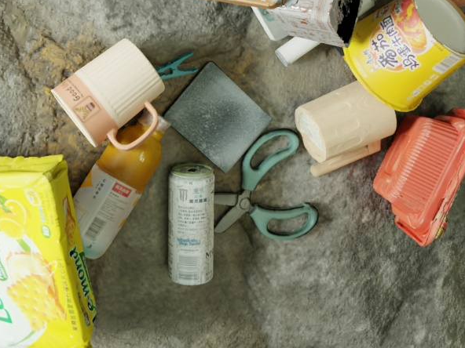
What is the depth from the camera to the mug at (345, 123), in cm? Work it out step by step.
Edges: (303, 146), (392, 109)
True size across the view ≈ 12.7 cm
Size in the image = √((392 − 303)² + (146 − 109)²) = 96 px
Focal length ≈ 720 px
Depth = focal length × true size ÷ size in the image = 720 × 12.7 ÷ 96 = 95.2 cm
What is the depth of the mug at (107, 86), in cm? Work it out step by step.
Edges: (76, 126), (156, 69)
True size across the view ≈ 11.3 cm
Size in the image = √((156 − 76)² + (126 − 69)²) = 98 px
Depth = focal length × true size ÷ size in the image = 720 × 11.3 ÷ 98 = 83.0 cm
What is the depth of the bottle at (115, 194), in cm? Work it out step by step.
Edges: (168, 122), (84, 254)
True size across the view ≈ 18.7 cm
Size in the image = √((168 − 84)² + (254 − 122)²) = 156 px
Depth = focal length × true size ÷ size in the image = 720 × 18.7 ÷ 156 = 86.3 cm
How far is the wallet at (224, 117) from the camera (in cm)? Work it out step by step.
Edges: (185, 88), (250, 146)
True size across the view ≈ 11.2 cm
Size in the image = √((250 − 185)² + (146 − 88)²) = 87 px
Depth = focal length × true size ÷ size in the image = 720 × 11.2 ÷ 87 = 92.7 cm
